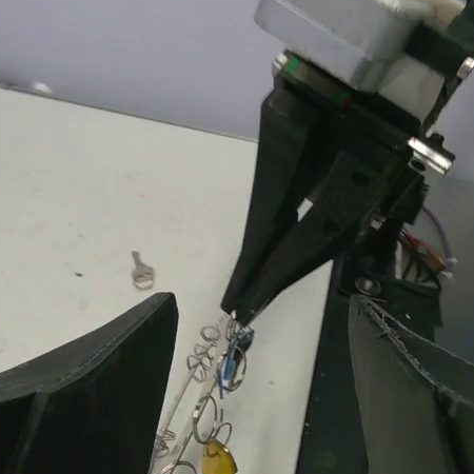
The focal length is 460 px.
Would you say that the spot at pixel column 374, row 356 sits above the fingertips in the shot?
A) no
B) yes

A)

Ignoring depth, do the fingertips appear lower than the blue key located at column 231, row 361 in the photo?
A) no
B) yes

A)

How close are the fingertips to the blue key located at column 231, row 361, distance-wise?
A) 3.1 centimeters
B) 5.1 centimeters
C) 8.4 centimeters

C)

